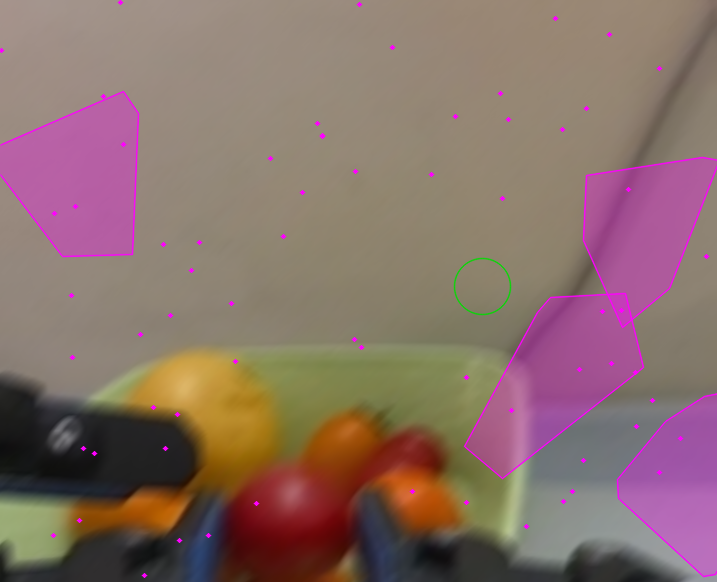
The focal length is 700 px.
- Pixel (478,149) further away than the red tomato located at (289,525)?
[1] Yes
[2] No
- [1]
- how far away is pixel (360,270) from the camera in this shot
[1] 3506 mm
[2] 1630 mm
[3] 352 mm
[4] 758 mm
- [3]
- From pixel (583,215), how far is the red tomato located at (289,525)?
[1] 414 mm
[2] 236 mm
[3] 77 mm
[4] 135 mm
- [2]
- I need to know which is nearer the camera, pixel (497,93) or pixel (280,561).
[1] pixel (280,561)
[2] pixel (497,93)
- [1]
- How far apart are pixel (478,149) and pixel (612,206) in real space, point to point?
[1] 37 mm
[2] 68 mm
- [2]
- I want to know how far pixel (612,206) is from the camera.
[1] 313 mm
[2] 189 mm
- [1]
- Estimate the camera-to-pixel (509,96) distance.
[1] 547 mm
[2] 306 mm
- [2]
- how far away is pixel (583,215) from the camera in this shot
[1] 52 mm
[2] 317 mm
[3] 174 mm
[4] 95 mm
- [2]
